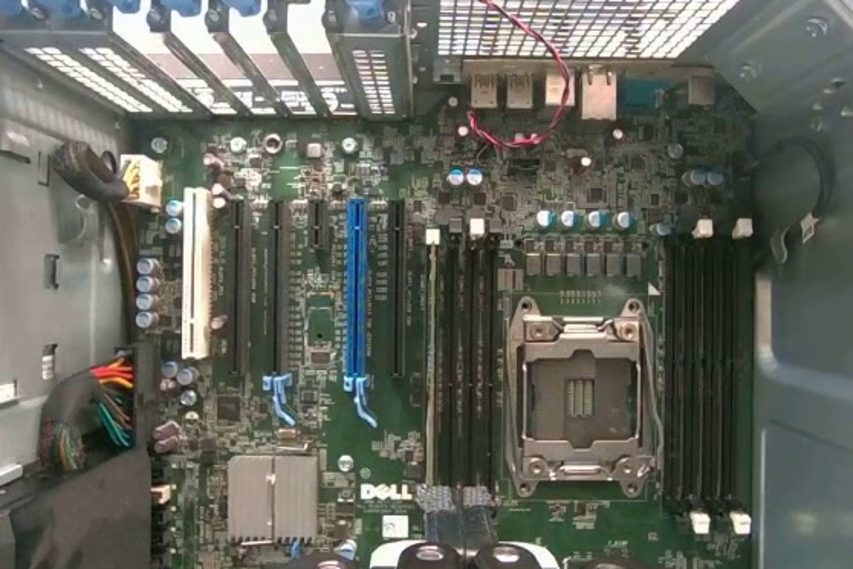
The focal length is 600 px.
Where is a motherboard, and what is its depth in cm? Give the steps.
Position in the image: (428, 334)
Endpoints: (161, 347), (751, 343)
Size in pixels = √((751 − 161)² + (347 − 343)²) = 590 px
Physical size ≈ 30.9 cm
Depth = focal length × physical size ÷ size in pixels = 600 × 30.9 ÷ 590 = 31.4 cm
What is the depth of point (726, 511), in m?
0.304
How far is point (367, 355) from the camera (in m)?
0.315
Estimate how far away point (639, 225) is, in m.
0.316
